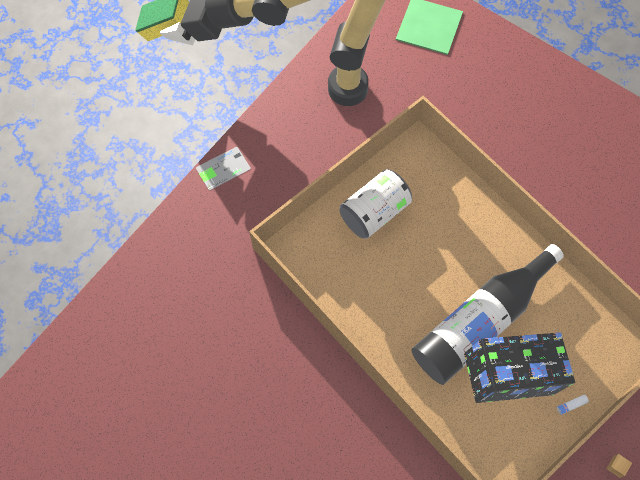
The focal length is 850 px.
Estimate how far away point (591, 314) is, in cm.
143.0
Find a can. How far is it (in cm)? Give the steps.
Pixel: (376, 203)
Edges: (348, 226), (404, 181)
Size in the image = sqrt((404 - 348)^2 + (226 - 181)^2) = 72 px
Real size ≈ 12.3 cm
Distance from the camera = focal length * real size / size in the image = 850 * 12.3 / 72 = 145.2 cm
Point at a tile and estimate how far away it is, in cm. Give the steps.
Pixel: (429, 26)
Edges: (403, 18), (454, 32)
Size in the image = sqrt((454 - 403)^2 + (32 - 18)^2) = 53 px
Real size ≈ 10.3 cm
Distance from the camera = focal length * real size / size in the image = 850 * 10.3 / 53 = 165.2 cm
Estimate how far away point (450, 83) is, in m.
1.61
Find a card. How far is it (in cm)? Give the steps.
Pixel: (223, 168)
Edges: (202, 178), (243, 157)
Size in the image = sqrt((243 - 202)^2 + (178 - 157)^2) = 46 px
Real size ≈ 8.4 cm
Distance from the camera = focal length * real size / size in the image = 850 * 8.4 / 46 = 155.2 cm
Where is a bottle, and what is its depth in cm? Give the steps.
Pixel: (481, 317)
Edges: (424, 369), (558, 248)
Size in the image = sqrt((558 - 424)^2 + (369 - 248)^2) = 181 px
Real size ≈ 30.7 cm
Distance from the camera = focal length * real size / size in the image = 850 * 30.7 / 181 = 144.2 cm
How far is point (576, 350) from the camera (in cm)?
140.6
